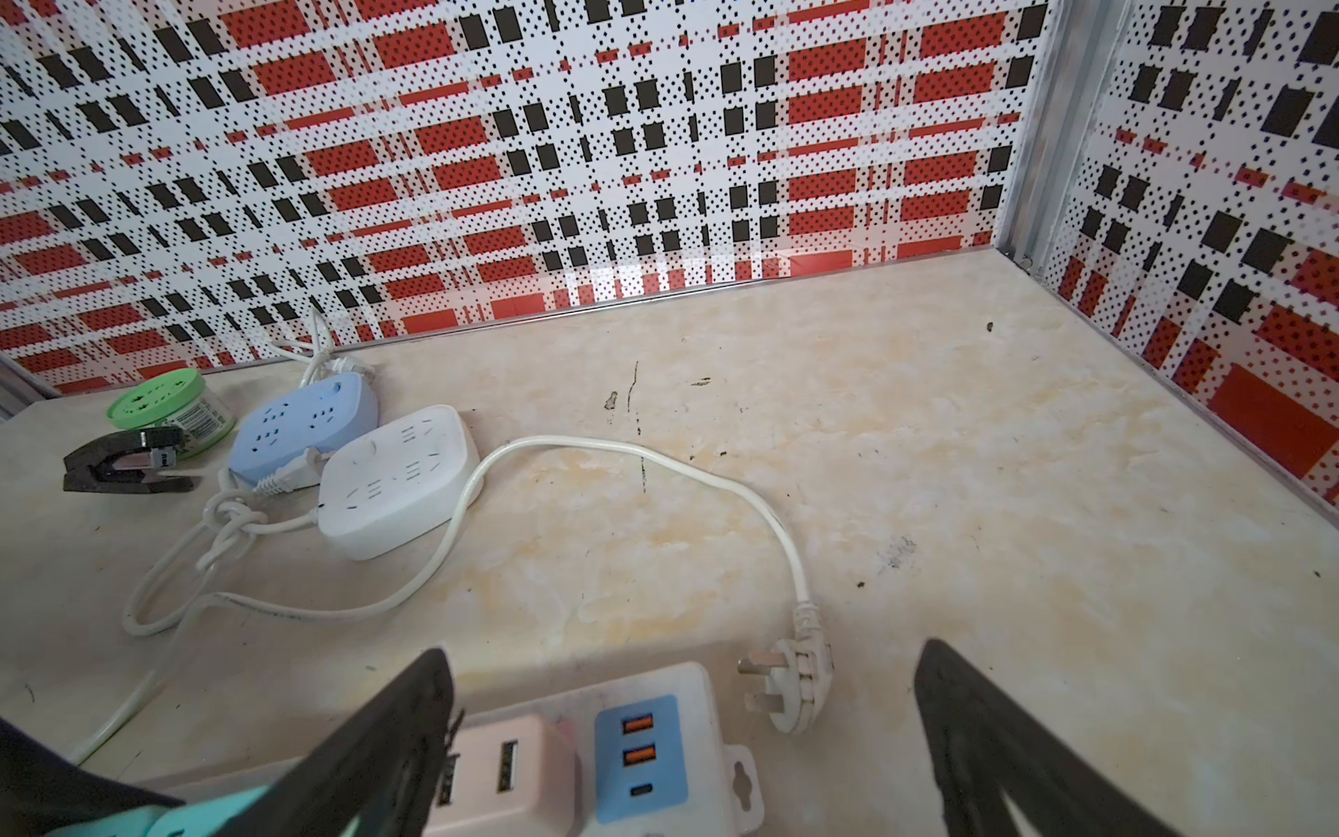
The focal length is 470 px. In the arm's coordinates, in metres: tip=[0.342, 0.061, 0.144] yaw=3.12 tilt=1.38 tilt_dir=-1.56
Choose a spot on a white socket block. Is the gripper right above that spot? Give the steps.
White socket block: pixel (392, 480)
Spot straight below the gripper: below the picture
Gap right in the picture ≈ -0.205 m
Gap up in the picture ≈ 0.176 m
Picture right, in the arm's axes = (cos(yaw), sin(yaw)) = (cos(3.12), sin(3.12)) = (-1.000, 0.022)
Picture up, in the arm's axes = (-sin(yaw), cos(yaw)) = (-0.022, -1.000)
Move = gap right × picture right + gap up × picture up = -0.205 × (-1.000, 0.022) + 0.176 × (-0.022, -1.000) = (0.201, -0.181) m
Target = tip + move = (0.342, 0.061) + (0.201, -0.181) = (0.543, -0.120) m
Distance to move = √(0.201² + (-0.181)²) = 0.270 m
Lined up (within 0.02 m)? 0.270 ≥ 0.02, so no
